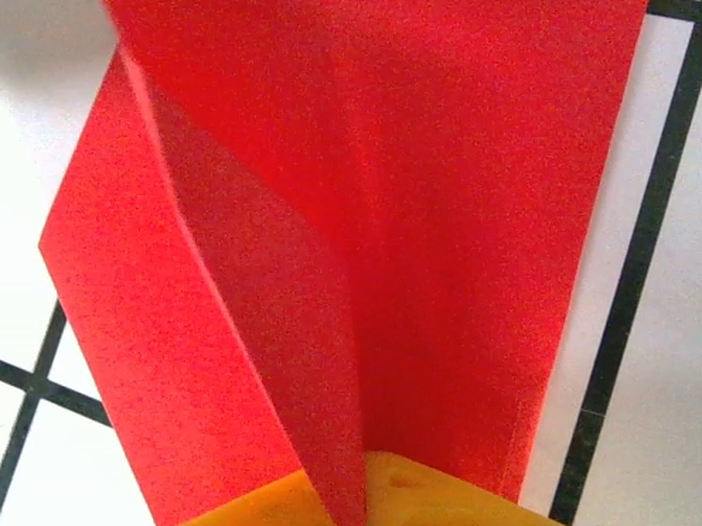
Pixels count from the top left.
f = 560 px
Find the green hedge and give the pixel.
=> I don't see a green hedge.
Find a red paper and give the pixel.
=> (436, 146)
